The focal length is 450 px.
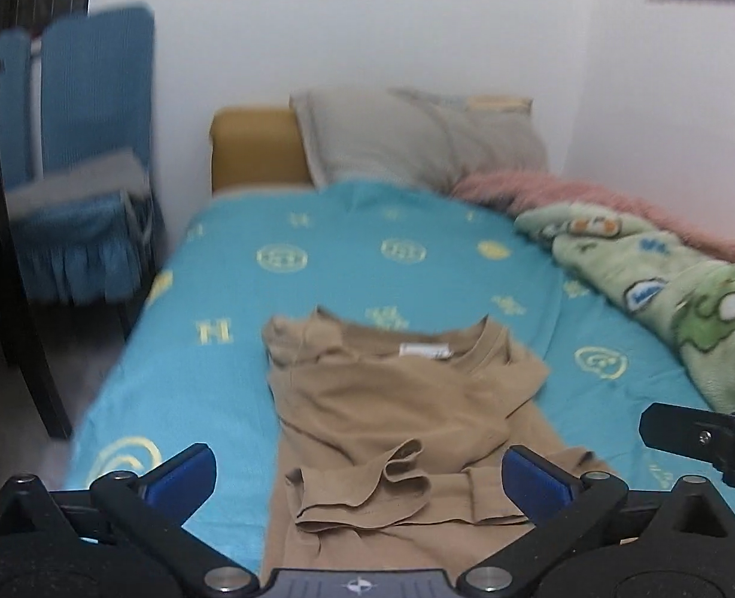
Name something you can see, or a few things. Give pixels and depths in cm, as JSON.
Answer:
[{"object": "grey pillow", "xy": [416, 140], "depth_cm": 103.8}, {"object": "tan T-shirt", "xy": [405, 409], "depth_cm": 34.2}, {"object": "teal bedsheet", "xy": [235, 284], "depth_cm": 57.2}, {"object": "green cartoon blanket", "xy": [714, 313], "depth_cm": 49.6}]

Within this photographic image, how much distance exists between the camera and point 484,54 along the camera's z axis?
115.5 cm

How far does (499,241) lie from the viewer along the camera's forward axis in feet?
2.844

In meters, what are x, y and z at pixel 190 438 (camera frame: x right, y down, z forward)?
(-0.146, 0.112, 0.332)

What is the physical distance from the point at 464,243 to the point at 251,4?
887 mm

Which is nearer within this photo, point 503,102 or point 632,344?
point 632,344

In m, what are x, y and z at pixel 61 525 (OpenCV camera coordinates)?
(-0.058, 0.041, 0.060)

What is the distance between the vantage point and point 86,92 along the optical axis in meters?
0.974

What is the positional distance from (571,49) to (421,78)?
53.2 cm

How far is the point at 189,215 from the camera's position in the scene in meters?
1.252

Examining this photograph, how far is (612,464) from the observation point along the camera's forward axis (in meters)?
0.350

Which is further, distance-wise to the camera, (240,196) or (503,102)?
(503,102)

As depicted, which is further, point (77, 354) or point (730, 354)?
point (77, 354)

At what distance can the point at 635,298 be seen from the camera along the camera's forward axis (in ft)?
2.031

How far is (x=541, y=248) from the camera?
33.51 inches

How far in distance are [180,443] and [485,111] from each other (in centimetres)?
112.5

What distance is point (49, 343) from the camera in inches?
40.43

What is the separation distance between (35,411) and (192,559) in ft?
3.555
